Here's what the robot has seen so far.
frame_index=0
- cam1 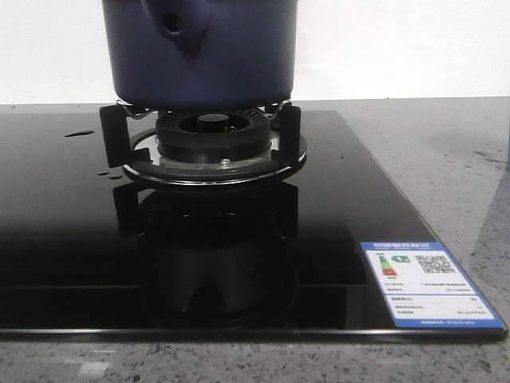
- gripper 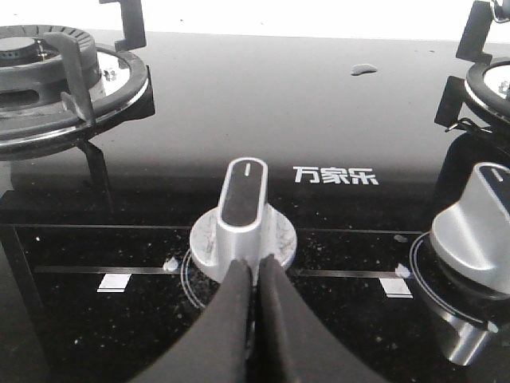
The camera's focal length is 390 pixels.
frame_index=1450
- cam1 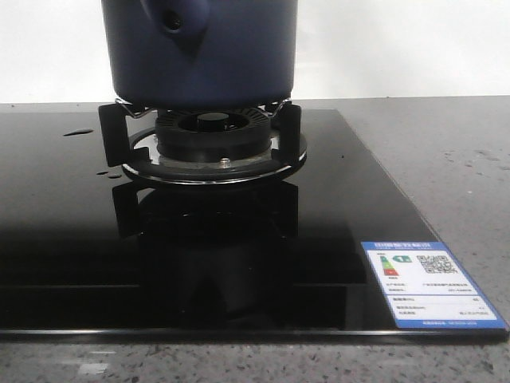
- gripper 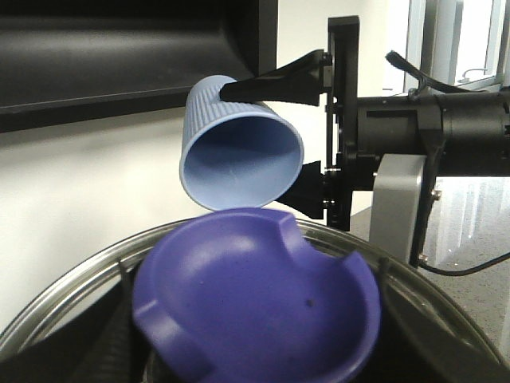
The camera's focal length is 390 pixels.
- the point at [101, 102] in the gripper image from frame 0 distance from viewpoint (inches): 11
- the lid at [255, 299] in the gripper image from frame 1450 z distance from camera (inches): 4
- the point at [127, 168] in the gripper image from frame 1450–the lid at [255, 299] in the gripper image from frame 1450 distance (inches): 17
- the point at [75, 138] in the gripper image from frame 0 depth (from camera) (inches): 10
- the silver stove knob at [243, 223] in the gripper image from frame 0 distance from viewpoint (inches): 5
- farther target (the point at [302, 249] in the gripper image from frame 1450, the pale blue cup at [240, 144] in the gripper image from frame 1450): pale blue cup at [240, 144] in the gripper image from frame 1450
